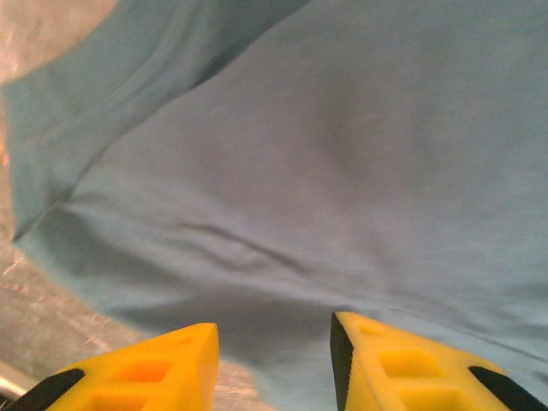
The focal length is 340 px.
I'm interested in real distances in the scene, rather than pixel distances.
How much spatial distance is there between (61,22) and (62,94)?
0.026 m

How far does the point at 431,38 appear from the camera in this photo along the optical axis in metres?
0.109

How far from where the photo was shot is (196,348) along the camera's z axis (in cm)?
7.3

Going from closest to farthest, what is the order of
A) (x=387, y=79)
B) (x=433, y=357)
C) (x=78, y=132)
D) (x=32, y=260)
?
(x=433, y=357) → (x=387, y=79) → (x=78, y=132) → (x=32, y=260)

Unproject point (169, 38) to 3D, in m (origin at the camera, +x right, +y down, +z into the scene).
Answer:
(-0.036, -0.060, 0.119)

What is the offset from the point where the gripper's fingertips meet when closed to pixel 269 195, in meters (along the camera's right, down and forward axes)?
(-0.001, -0.039, 0.043)

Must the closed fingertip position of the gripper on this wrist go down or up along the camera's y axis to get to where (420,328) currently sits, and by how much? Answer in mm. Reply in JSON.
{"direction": "down", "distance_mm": 20}

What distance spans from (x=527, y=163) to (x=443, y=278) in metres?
0.054

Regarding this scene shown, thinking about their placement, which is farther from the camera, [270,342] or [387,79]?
[270,342]

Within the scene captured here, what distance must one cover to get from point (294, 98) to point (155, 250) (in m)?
0.091

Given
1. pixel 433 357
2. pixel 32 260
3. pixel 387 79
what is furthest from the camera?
pixel 32 260

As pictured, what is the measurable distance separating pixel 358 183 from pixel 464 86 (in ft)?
0.158

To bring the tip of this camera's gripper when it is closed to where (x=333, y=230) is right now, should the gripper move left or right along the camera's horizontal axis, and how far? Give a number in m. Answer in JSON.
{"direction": "right", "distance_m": 0.025}

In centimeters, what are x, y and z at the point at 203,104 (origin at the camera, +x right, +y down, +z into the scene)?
(-2.5, -3.8, 12.7)

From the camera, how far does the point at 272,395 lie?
17.7cm

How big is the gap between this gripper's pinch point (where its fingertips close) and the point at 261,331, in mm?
74

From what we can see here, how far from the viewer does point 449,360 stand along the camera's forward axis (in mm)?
65

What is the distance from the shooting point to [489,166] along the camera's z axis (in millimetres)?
121

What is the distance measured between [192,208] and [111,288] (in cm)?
6.3

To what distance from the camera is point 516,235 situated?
0.130 metres

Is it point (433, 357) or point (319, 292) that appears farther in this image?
point (319, 292)

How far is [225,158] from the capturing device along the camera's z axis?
13.3 cm

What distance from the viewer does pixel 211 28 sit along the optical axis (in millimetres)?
117

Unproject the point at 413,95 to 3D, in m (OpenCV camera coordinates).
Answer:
(0.050, -0.039, 0.116)

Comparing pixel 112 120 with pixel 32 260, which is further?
pixel 32 260

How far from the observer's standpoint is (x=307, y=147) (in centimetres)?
12.8

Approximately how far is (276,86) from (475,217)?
90mm
